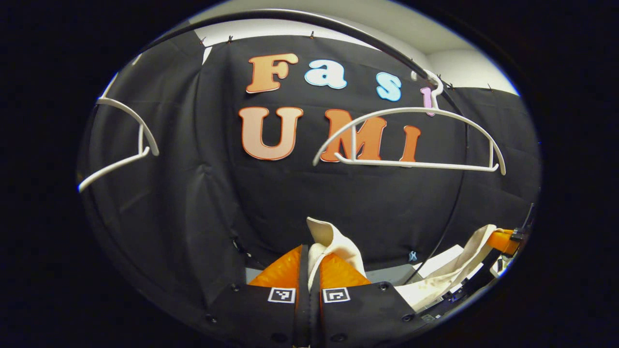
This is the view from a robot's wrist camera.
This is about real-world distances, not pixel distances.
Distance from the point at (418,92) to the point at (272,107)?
Roughly 1106 millimetres
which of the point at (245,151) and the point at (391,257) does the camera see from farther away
The point at (391,257)
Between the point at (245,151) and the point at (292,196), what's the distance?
Roughly 416 millimetres
